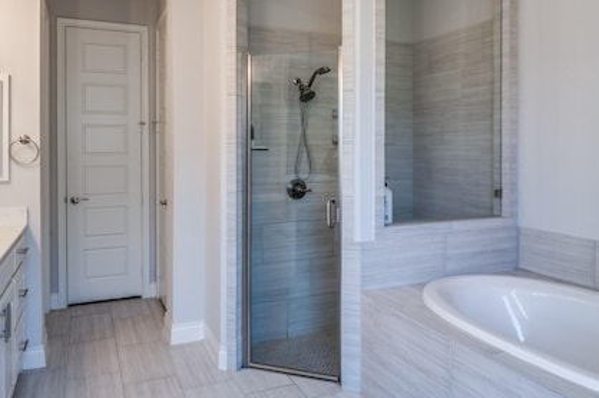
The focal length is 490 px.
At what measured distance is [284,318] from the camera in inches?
127

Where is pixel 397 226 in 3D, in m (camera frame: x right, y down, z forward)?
(0.54, 0.15, 2.66)

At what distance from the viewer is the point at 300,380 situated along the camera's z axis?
2.79 metres

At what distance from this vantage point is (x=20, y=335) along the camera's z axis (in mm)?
2624

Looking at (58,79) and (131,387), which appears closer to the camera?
(131,387)

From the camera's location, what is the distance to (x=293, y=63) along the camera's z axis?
2933 mm

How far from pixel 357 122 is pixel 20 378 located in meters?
2.33

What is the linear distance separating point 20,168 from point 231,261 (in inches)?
52.0

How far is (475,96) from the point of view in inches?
120

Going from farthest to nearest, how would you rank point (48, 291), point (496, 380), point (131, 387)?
point (48, 291)
point (131, 387)
point (496, 380)

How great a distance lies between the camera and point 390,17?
278 cm

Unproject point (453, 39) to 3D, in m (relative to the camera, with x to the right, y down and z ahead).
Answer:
(1.01, -1.05, 3.08)

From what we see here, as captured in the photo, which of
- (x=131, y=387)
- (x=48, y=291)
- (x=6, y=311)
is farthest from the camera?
(x=48, y=291)

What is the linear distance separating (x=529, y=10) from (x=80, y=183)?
3517 millimetres

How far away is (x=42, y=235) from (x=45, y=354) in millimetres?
711

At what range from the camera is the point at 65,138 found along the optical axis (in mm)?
3924

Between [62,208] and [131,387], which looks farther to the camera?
[62,208]

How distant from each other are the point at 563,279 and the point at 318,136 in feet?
5.28

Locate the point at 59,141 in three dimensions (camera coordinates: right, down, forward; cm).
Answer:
(-189, -47, 390)

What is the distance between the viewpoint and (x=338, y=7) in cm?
310

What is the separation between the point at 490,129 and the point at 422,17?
2.74 ft

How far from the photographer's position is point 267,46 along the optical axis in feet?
10.00

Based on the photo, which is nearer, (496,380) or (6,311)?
(496,380)
